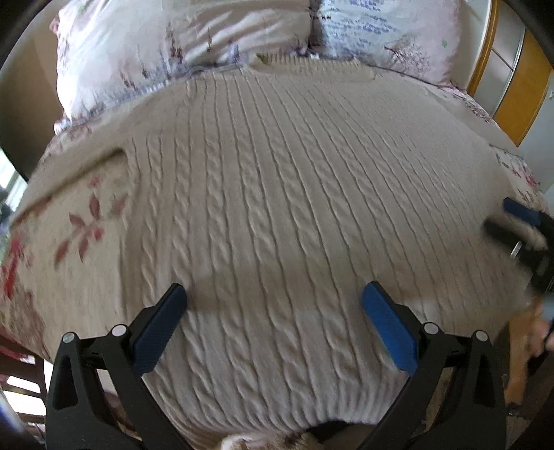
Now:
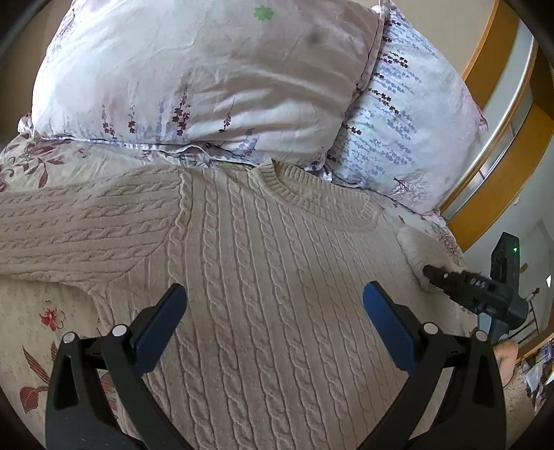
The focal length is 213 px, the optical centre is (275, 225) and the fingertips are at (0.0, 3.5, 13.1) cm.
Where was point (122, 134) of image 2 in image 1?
[140, 81]
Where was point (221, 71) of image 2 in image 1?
[189, 14]
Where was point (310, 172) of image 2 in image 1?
[296, 56]
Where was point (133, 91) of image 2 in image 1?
[137, 50]
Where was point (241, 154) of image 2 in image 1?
[233, 60]
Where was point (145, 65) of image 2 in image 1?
[139, 31]
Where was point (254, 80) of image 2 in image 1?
[216, 9]
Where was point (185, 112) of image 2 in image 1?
[178, 47]
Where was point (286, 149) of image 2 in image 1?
[262, 42]
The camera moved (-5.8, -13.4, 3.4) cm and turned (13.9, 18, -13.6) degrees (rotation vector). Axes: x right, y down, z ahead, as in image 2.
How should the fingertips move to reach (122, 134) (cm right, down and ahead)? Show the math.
Match in image 1: (140, 81)
Lens distortion: too large to triangulate
Depth by eye ≈ 19.9 cm
Right of the camera ≈ -19.5 cm
Down from the camera ≈ -11.6 cm
From the fingertips = (right, down, depth) - fingertips = (-19.5, -11.6, 19.9) - (0.0, 3.5, 13.1) = (-19.5, -15.1, 6.8) cm
Between the fingers? no
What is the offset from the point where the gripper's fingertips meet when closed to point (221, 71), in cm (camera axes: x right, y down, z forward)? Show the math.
Match in image 1: (189, 14)
Lens distortion: noticeable, but triangulation still works here
With the camera's turn undone = (189, 14) rotated by (-13.9, -18, 13.6) degrees = (173, 58)
Shift in x = 173 - 221 = -48 px
Pixels from centre = 173 - 275 = -102 px
Depth = (focal length * move right - pixels from centre * move ahead) / shift = (213 * (-5.8) - (-102) * 3.4) / (-48) = (-1235.4 - (-346.8)) / (-48) = -888.6 / (-48) = 18.5 cm
Right of the camera ≈ -6.1 cm
Down from the camera ≈ -17.2 cm
From the fingertips = (right, down, depth) - fingertips = (-6.1, -17.2, 18.5) - (0.0, 3.5, 13.1) = (-6.1, -20.7, 5.4) cm
Between the fingers? no
